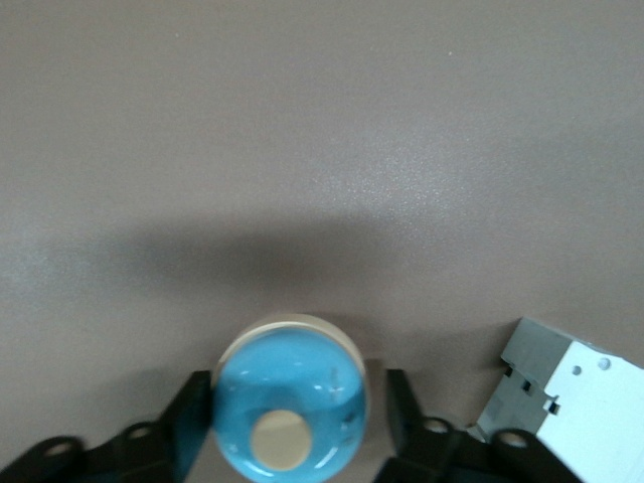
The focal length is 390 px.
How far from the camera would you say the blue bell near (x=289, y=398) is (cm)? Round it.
About 13 centimetres.
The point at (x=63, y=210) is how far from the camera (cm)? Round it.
About 16 centimetres.
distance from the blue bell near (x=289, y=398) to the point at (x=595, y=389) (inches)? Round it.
About 4 inches.
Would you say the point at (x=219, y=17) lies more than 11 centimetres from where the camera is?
Yes.
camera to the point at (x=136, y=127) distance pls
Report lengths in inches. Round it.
About 6 inches.
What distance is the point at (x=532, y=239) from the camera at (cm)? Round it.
About 16 centimetres.
